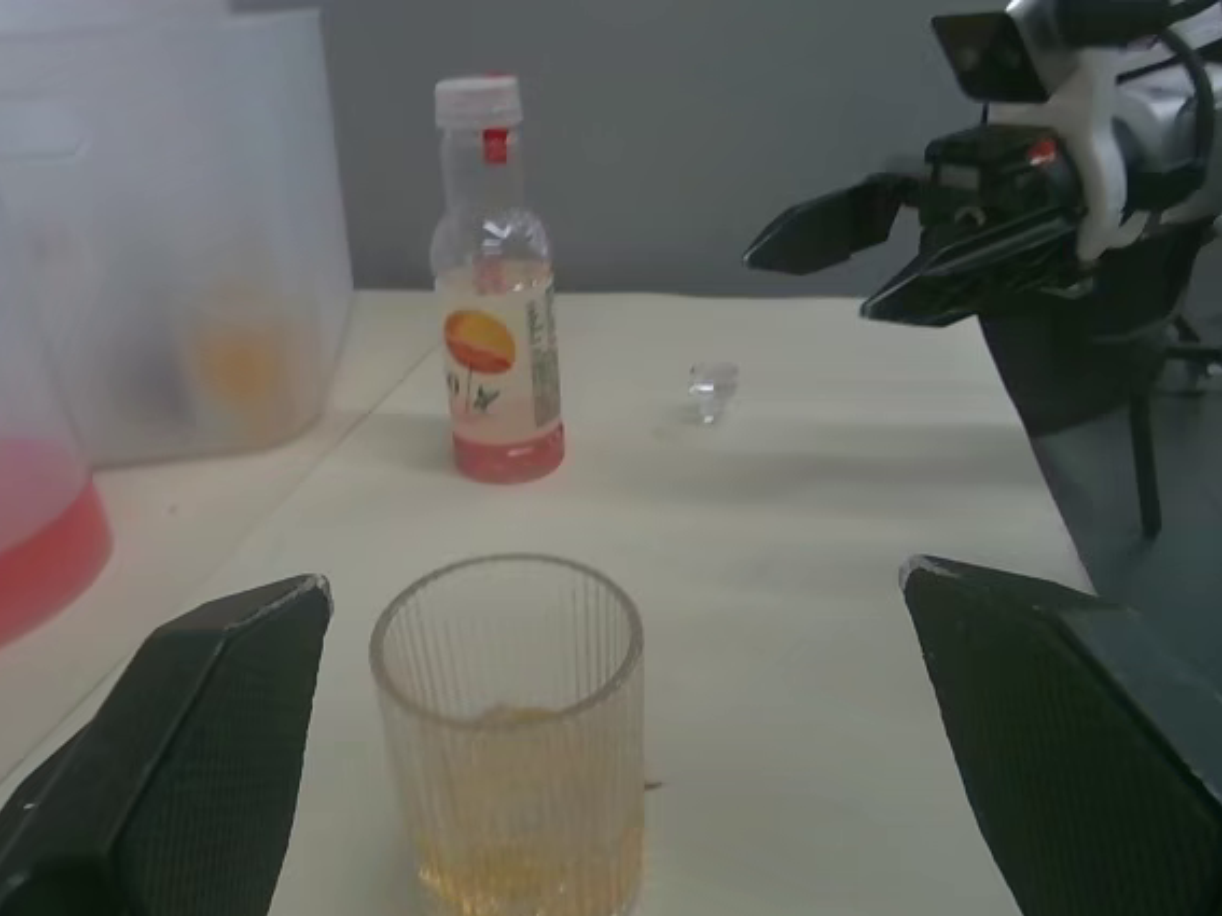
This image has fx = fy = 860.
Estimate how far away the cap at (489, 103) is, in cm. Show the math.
True span ≈ 4.0 cm
Opposite edges: (436, 103), (520, 103)
Span in pixels = 520 − 436 = 84 px
Distance = focal length × true span / span in pixels = 860 × 4.0 / 84 = 41.0 cm
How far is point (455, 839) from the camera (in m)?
0.206
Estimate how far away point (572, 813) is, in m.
0.203
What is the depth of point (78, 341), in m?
0.448
